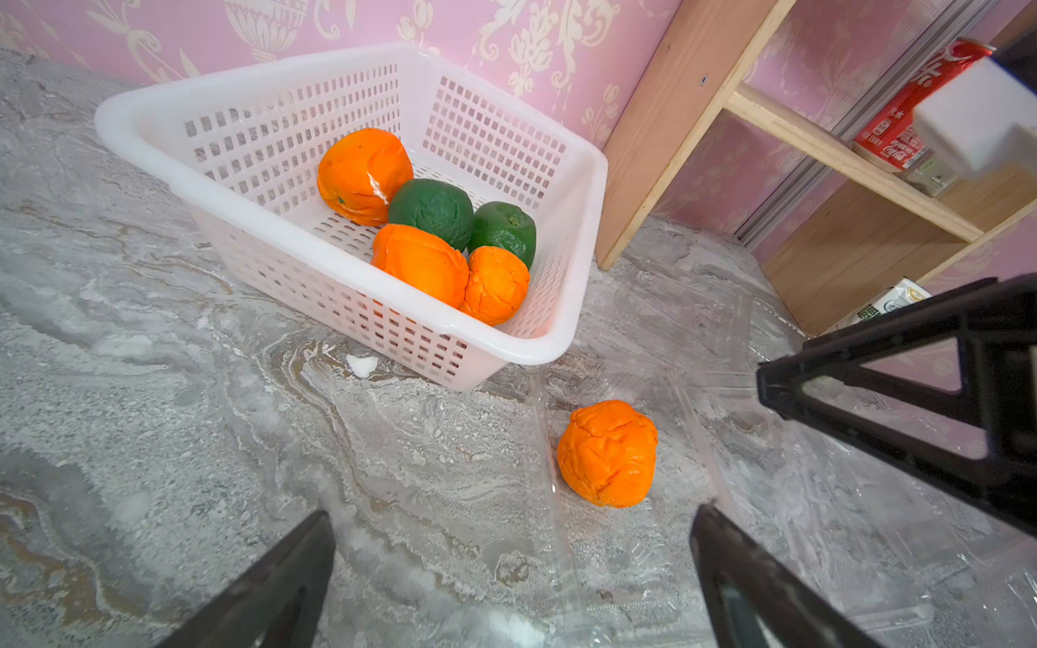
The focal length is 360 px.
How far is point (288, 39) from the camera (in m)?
0.383
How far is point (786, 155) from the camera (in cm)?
68.0
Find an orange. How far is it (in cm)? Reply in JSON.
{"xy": [610, 439], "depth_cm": 23.0}
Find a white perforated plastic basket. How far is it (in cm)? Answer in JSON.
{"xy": [232, 133], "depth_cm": 23.8}
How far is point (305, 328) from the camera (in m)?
0.263
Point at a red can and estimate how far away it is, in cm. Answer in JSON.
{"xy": [887, 142], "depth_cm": 41.6}
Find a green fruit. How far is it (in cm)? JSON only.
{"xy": [430, 206], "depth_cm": 28.8}
